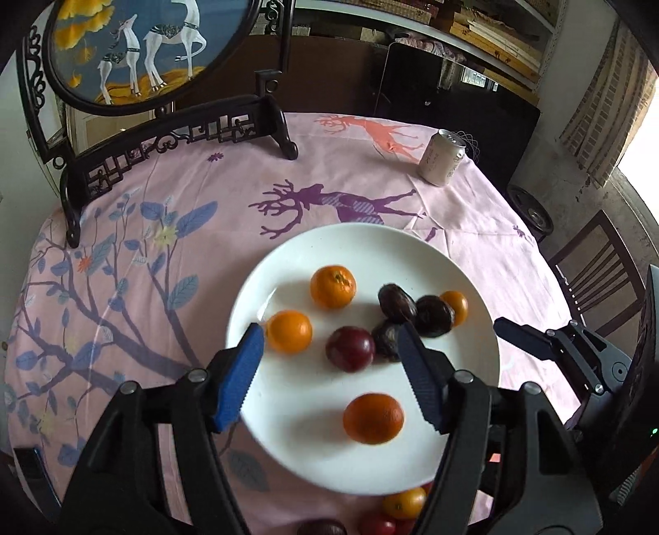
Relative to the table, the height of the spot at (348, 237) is 2.5 centimetres.
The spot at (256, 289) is 2.8 centimetres above the table.
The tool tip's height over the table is 9.4 centimetres.
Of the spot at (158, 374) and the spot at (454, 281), the spot at (158, 374) is lower.
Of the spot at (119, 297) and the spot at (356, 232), the spot at (119, 297) is lower.
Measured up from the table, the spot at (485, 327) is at 2.4 centimetres.
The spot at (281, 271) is 2.3 centimetres above the table.
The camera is 21.9 centimetres above the table.
